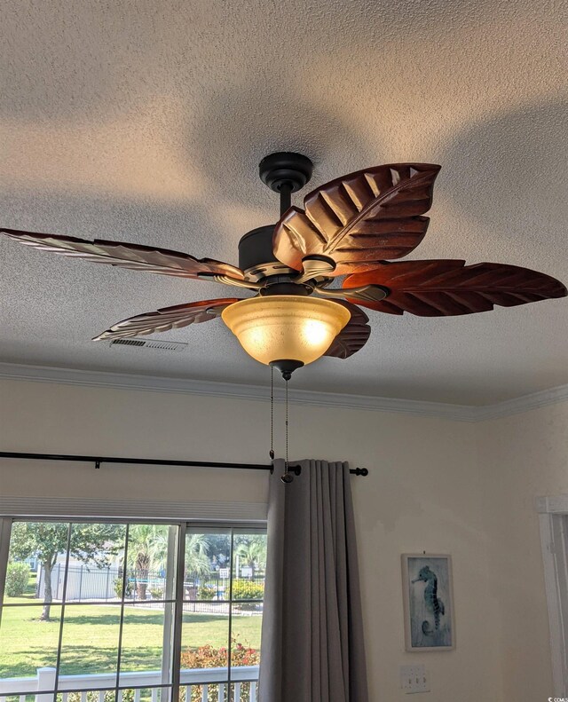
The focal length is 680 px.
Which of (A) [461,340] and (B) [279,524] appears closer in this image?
(A) [461,340]

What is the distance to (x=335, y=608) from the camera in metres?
3.59

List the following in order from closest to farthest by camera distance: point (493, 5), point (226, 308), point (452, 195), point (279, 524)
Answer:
point (493, 5) → point (226, 308) → point (452, 195) → point (279, 524)

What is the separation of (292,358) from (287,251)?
241mm

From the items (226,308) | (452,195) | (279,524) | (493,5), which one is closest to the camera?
(493,5)

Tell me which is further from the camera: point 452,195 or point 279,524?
point 279,524

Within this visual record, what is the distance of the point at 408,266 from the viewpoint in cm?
139

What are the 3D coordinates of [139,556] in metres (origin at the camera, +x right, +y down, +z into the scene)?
(-0.76, 1.09, 3.60)

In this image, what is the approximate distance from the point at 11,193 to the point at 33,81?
20.0 inches

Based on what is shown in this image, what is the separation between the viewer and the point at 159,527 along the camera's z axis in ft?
12.1

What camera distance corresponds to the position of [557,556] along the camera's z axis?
150 inches

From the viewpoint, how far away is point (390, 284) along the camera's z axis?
147 cm

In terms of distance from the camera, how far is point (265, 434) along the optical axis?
3.93 metres

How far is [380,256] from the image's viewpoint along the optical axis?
1.30m

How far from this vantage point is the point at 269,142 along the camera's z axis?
1.55 m

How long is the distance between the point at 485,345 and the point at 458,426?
150cm

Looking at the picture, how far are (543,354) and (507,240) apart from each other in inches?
52.0

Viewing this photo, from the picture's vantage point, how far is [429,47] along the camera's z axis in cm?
126

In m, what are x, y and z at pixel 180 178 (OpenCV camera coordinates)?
(-0.26, -0.43, 1.70)

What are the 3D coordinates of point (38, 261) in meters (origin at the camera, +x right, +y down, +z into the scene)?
(-0.80, -0.29, 2.21)

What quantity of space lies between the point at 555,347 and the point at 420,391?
1053 millimetres

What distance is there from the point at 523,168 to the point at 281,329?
2.52 ft

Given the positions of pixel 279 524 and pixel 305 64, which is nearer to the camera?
pixel 305 64
